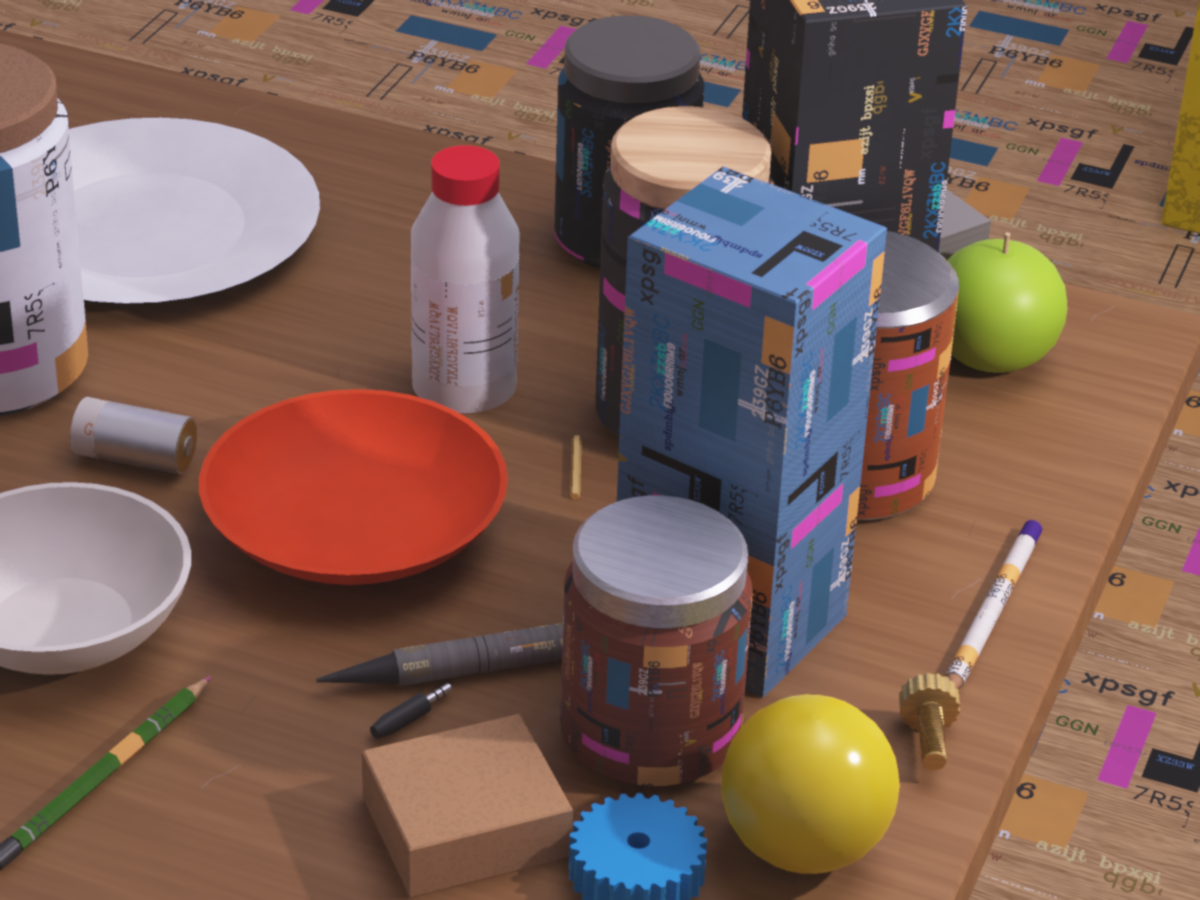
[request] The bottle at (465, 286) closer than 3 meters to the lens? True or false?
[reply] true
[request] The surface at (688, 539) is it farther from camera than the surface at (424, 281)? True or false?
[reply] false
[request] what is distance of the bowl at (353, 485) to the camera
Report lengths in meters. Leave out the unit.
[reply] 1.29
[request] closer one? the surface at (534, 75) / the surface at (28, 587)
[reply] surface at (28, 587)
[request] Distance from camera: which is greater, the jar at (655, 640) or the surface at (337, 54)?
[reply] surface at (337, 54)
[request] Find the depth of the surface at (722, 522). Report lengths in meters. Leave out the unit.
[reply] 1.13
